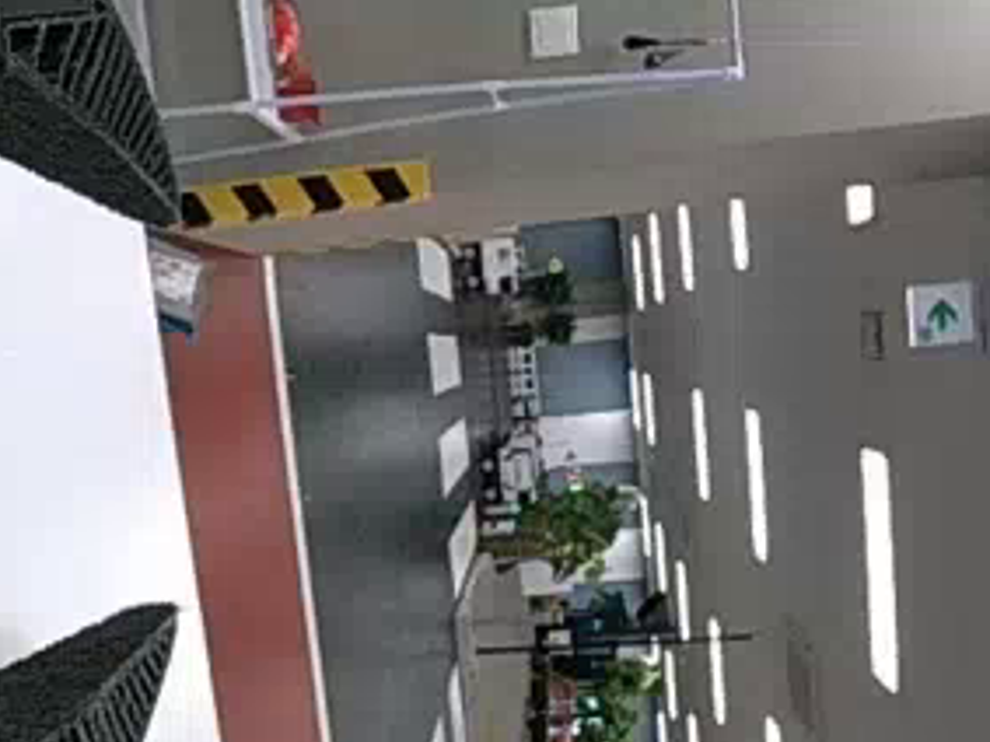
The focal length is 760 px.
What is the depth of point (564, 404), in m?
10.331
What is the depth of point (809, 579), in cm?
520.8
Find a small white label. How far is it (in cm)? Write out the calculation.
Position in the image: (939, 302)
Edge pixels: (911, 317), (974, 312)
Apparent size = sqrt((974 - 911)^2 + (317 - 312)^2) = 63 px
True size: about 22.4 cm
Depth = focal length * true size / apparent size = 760 * 22.4 / 63 = 270.2 cm
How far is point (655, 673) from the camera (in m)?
10.622
